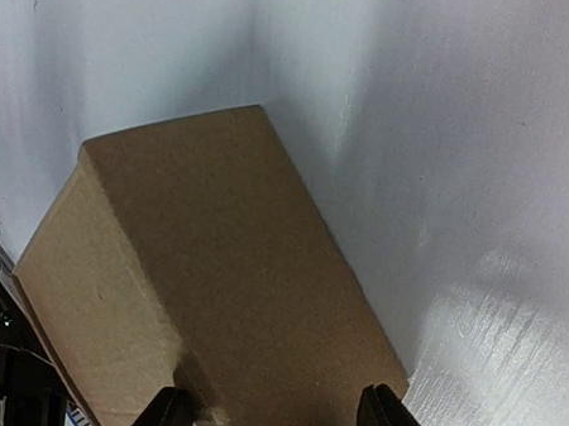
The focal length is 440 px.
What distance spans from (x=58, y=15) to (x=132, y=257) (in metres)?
0.172

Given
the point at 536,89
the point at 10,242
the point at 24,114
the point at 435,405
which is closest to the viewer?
the point at 536,89

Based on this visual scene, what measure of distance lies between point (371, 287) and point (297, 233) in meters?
0.029

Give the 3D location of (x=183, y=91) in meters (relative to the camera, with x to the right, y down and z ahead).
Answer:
(-0.036, -0.043, 0.147)

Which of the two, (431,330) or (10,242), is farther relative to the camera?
(10,242)

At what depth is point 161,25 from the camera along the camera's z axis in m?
0.143

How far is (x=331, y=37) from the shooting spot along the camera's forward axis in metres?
0.106

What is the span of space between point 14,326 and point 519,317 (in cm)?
45.3

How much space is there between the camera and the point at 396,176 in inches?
4.32

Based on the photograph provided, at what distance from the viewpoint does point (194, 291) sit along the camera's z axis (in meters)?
0.090

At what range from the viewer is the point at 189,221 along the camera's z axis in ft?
0.314

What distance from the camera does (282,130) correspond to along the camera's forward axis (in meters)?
0.127

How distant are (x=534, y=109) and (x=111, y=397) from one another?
0.141 m

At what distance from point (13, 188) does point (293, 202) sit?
299 mm

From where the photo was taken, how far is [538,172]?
0.285 feet

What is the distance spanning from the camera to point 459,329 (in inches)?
4.43

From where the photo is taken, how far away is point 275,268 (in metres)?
0.107

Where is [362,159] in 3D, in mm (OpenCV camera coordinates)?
(21, -14, 114)

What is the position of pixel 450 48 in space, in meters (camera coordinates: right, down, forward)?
(0.038, -0.037, 0.089)

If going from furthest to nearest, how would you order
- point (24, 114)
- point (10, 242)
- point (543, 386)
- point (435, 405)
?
1. point (10, 242)
2. point (24, 114)
3. point (435, 405)
4. point (543, 386)

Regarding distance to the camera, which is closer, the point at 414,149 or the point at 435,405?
the point at 414,149

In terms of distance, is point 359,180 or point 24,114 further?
point 24,114
